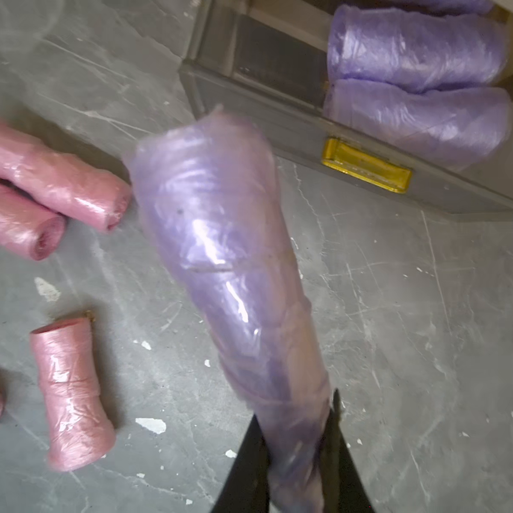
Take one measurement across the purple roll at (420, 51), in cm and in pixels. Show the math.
Actual size ≈ 10.5 cm
Edge pixels: (328, 44), (506, 58)
Apparent size = √((506 - 328)² + (58 - 44)²) = 179 px
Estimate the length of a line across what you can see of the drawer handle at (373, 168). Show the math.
Actual size ≈ 5.1 cm
Edge pixels: (323, 149), (409, 183)
Apparent size = √((409 - 323)² + (183 - 149)²) = 92 px
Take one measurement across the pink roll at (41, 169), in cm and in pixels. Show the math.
Actual size ≈ 3.4 cm
Edge pixels: (30, 194), (51, 150)
Apparent size = √((51 - 30)² + (194 - 150)²) = 49 px
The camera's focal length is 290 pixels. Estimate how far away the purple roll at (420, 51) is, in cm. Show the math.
Distance = focal length · actual size / apparent size = 290 · 10.5 / 179 = 17.0 cm
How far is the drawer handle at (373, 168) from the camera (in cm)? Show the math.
Distance = focal length · actual size / apparent size = 290 · 5.1 / 92 = 16.1 cm
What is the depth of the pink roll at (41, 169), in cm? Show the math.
Distance = focal length · actual size / apparent size = 290 · 3.4 / 49 = 20.1 cm
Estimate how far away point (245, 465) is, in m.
0.070
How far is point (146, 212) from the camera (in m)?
0.065
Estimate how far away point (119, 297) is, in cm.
25.1
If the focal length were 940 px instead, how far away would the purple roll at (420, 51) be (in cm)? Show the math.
Distance = focal length · actual size / apparent size = 940 · 10.5 / 179 = 55.1 cm
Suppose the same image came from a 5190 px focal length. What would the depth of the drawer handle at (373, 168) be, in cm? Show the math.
Distance = focal length · actual size / apparent size = 5190 · 5.1 / 92 = 287.7 cm
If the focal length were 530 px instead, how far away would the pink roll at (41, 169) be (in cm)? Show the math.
Distance = focal length · actual size / apparent size = 530 · 3.4 / 49 = 36.8 cm
